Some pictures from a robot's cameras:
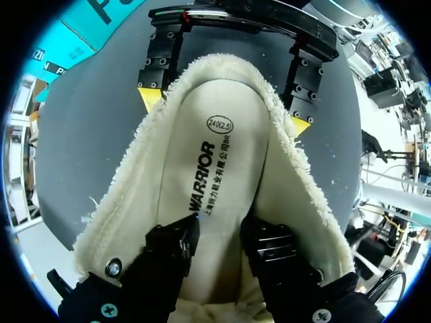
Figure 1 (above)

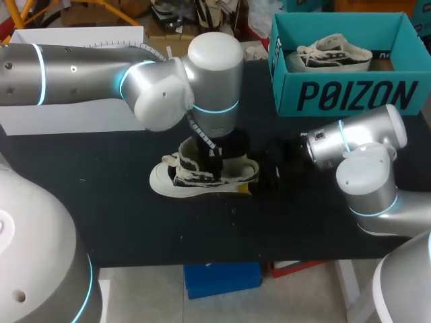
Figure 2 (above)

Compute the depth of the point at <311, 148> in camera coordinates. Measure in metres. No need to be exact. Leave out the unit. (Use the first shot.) 0.12
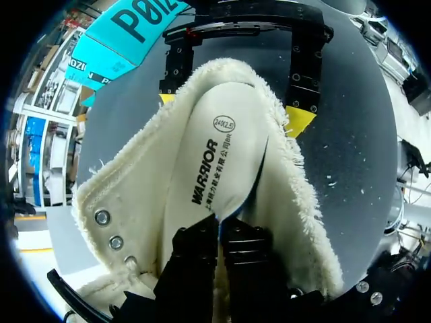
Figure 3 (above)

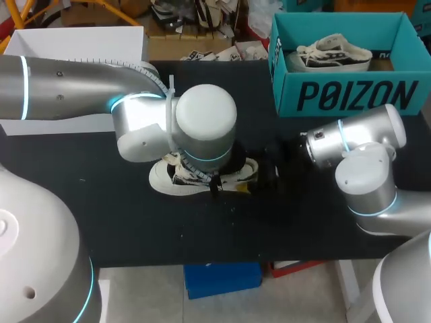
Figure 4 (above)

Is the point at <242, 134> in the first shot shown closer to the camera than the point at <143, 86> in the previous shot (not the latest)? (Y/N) Y
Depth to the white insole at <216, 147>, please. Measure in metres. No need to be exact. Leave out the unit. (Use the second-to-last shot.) 0.10
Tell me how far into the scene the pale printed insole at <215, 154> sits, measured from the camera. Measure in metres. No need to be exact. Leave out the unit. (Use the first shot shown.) 0.10
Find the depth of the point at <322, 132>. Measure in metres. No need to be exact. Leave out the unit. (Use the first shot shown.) 0.12
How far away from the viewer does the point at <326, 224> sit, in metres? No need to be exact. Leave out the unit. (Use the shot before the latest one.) 0.09
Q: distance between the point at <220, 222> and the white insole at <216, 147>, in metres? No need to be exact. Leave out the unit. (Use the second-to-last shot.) 0.06
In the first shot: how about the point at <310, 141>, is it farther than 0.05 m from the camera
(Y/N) Y
